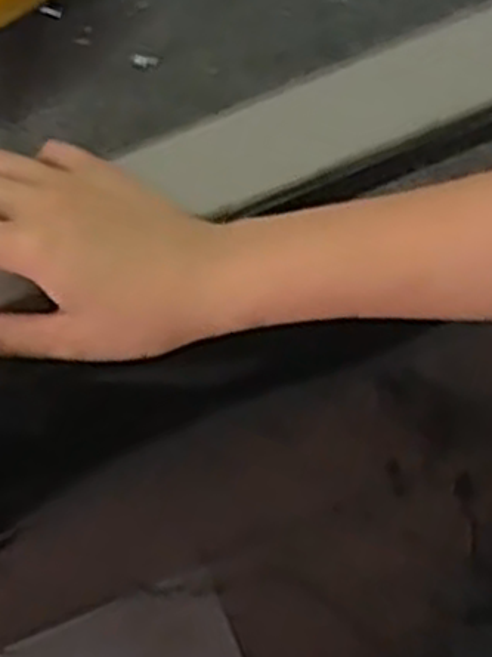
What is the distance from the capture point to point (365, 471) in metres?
1.373

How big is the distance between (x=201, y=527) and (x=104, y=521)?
4.74 inches

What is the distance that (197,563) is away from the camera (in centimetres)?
135.8

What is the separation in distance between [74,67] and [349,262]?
0.201 metres

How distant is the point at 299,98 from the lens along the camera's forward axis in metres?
0.529

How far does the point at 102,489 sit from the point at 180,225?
918 millimetres

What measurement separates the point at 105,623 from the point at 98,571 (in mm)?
74

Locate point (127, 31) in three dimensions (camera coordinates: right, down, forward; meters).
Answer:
(-0.062, -0.156, 0.554)

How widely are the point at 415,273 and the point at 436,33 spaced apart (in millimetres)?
166

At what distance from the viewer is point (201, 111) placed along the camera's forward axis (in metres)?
0.546

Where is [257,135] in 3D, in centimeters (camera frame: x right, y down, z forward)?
(0.6, -9.6, 53.1)

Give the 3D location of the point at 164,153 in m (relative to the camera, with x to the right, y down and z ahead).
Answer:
(-0.040, -0.086, 0.520)

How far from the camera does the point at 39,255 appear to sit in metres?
0.443

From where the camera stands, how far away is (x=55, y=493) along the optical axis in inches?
51.96

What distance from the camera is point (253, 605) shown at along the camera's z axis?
134.0 cm

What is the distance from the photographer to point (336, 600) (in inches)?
53.48

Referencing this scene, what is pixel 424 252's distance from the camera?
43.7 centimetres
